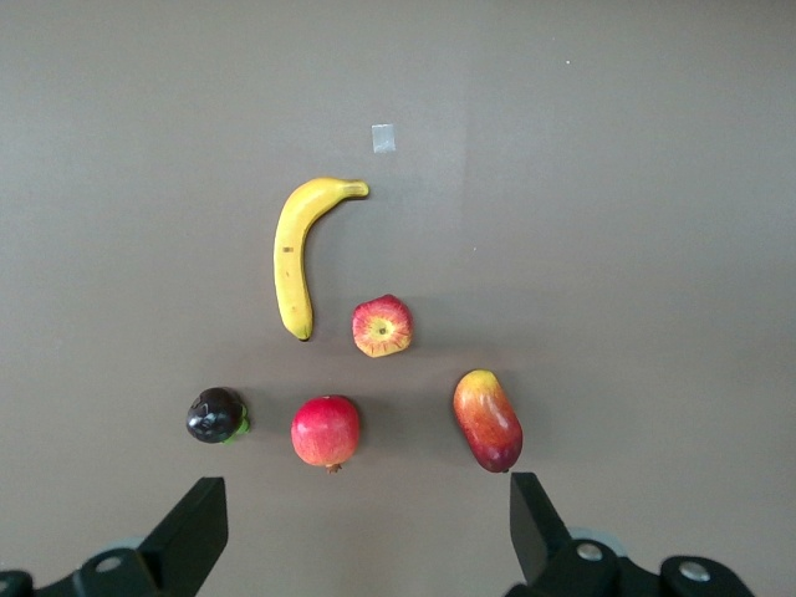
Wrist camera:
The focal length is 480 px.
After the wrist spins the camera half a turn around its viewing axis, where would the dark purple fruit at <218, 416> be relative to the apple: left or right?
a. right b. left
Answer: a
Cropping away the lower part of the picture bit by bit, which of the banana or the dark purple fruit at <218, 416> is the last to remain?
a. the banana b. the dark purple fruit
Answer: a
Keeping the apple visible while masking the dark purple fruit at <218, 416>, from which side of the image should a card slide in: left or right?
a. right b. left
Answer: b
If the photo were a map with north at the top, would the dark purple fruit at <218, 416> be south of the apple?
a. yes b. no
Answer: a
